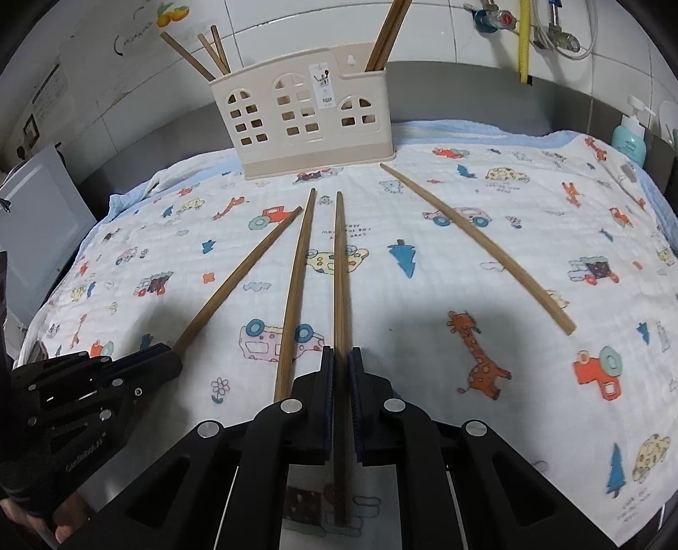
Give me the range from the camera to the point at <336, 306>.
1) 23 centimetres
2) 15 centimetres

2

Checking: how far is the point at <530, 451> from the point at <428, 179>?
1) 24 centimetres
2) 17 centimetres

1

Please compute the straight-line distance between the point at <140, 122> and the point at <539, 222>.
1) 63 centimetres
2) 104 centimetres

1

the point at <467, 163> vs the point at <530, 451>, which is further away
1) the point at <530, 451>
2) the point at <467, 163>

2

